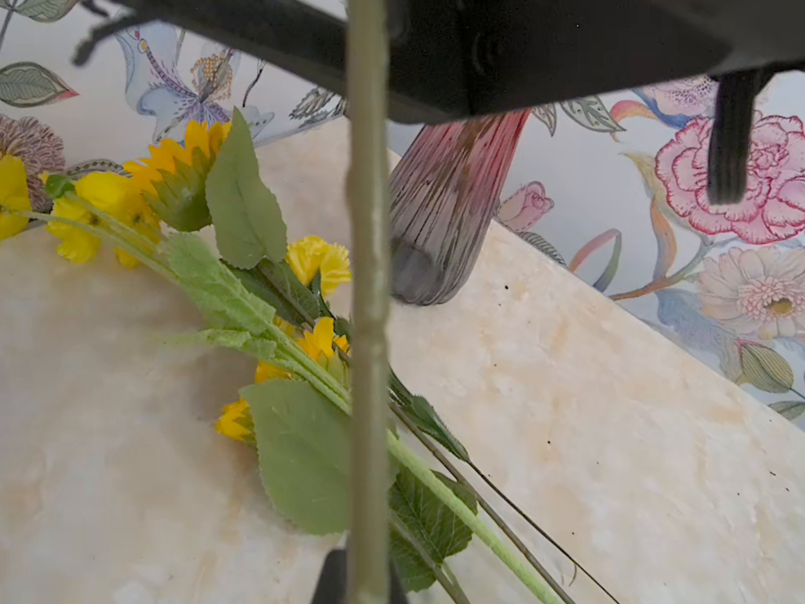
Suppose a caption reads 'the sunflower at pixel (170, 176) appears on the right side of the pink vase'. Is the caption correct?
No.
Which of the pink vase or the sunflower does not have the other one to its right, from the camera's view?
The pink vase.
